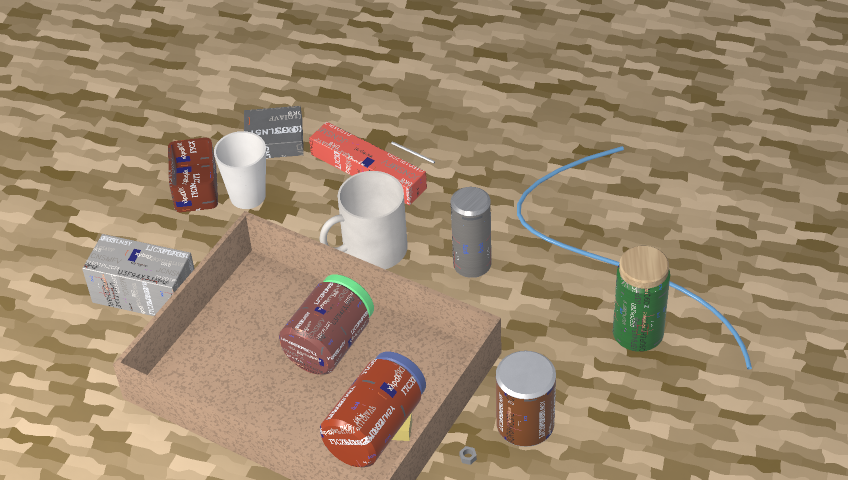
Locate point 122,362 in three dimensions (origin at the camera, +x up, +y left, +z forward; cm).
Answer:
(-15.7, 38.6, 213.6)

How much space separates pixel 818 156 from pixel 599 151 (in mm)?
317

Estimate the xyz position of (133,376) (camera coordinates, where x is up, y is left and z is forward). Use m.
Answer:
(-0.174, 0.369, 2.123)

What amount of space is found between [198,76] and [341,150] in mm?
313

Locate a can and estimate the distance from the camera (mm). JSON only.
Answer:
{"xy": [525, 398], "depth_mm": 2029}

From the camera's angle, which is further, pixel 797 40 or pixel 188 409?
pixel 797 40

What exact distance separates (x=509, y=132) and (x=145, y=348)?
0.652 metres

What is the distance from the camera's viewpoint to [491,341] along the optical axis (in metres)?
2.155

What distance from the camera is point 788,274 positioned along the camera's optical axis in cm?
228.0

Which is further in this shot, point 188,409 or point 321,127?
point 321,127

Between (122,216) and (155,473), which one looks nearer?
(155,473)

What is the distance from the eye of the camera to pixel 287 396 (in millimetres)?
2174

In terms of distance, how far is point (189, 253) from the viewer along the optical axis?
88.63 inches

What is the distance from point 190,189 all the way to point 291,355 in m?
0.331

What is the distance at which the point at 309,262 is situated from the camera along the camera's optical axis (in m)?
2.289

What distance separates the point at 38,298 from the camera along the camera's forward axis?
90.77 inches

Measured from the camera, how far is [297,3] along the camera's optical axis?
8.853ft

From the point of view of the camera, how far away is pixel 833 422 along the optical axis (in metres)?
2.116
